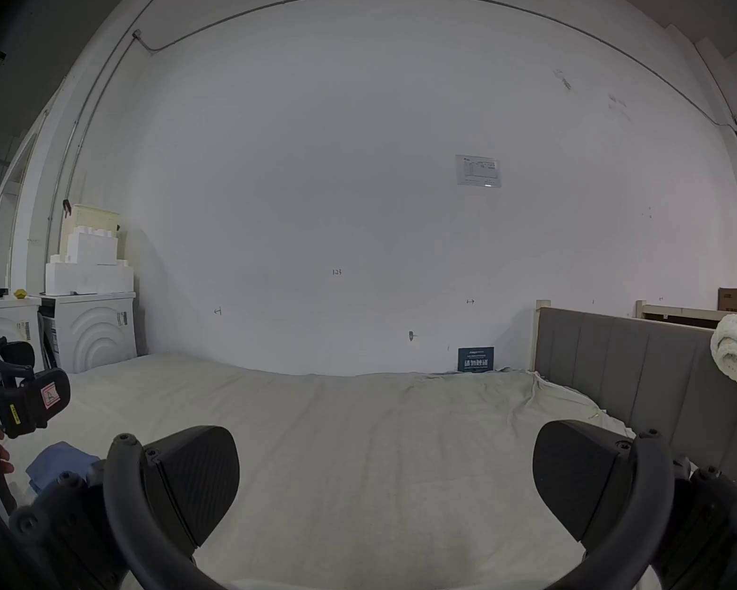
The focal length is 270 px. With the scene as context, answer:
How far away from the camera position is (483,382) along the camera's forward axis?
950mm

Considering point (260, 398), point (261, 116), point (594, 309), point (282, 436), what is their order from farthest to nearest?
point (261, 116)
point (594, 309)
point (260, 398)
point (282, 436)

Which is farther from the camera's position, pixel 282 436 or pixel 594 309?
pixel 594 309

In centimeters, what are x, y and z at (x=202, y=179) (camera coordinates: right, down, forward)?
(-96.2, -65.4, 126.5)

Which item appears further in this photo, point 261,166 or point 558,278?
point 261,166

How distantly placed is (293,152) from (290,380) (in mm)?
1093

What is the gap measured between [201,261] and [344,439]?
119.5 cm

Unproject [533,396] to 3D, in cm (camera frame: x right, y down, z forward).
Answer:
(54.6, 34.5, 74.3)

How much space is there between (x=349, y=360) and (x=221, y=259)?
83.8 cm

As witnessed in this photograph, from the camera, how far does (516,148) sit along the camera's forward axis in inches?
44.16

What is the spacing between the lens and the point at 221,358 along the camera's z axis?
127.0 centimetres

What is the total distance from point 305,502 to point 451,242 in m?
1.11

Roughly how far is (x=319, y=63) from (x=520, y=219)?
1.46m

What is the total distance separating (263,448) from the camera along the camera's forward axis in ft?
1.81

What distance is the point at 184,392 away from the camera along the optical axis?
0.79m

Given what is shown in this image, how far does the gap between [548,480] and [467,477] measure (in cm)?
50.7

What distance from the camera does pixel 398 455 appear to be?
1.784 feet

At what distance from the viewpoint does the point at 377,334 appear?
3.946ft

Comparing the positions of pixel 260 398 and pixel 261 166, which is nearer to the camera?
pixel 260 398

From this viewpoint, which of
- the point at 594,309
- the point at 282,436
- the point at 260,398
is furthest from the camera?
the point at 594,309

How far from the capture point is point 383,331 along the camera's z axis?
1.20 metres

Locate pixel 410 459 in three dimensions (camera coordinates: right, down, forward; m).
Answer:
(0.087, 0.370, 0.524)

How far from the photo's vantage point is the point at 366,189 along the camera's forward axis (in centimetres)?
119.4
